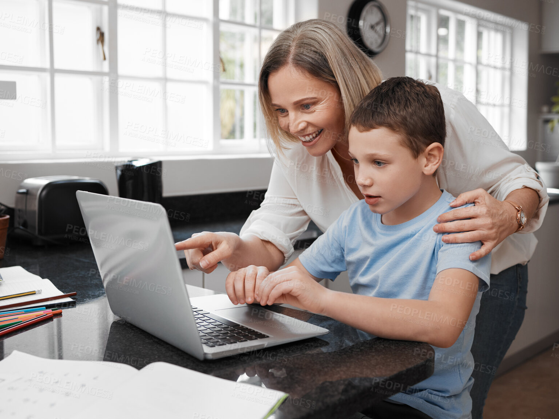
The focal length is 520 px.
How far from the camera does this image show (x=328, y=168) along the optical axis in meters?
1.39

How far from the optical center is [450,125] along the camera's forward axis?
1.16 meters

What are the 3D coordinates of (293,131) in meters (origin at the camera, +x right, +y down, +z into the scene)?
(0.03, -0.17, 1.16)

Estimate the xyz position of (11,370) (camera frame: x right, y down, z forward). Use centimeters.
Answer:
(-35, 21, 68)

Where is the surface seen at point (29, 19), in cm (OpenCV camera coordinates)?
(-90, -69, 189)

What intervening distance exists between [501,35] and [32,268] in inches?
160

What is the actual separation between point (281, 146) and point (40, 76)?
1.12 metres

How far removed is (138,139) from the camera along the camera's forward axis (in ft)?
7.28

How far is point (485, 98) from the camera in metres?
4.14

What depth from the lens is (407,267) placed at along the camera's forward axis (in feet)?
3.17

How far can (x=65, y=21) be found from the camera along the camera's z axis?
1988 mm

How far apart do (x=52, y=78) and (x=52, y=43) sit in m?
0.12

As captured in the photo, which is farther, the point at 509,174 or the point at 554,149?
the point at 554,149

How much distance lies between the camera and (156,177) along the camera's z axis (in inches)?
72.5

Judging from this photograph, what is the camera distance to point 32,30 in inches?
74.8

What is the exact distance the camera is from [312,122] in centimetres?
115

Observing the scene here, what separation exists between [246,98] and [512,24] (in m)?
2.66

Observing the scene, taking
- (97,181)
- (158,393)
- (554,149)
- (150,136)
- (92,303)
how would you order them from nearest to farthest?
(158,393)
(92,303)
(97,181)
(150,136)
(554,149)

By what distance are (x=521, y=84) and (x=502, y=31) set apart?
1.52ft

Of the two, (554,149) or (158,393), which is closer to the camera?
(158,393)

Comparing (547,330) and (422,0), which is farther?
(422,0)

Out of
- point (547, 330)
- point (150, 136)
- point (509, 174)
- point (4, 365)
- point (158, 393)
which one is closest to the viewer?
point (158, 393)

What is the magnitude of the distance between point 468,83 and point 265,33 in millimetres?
2138
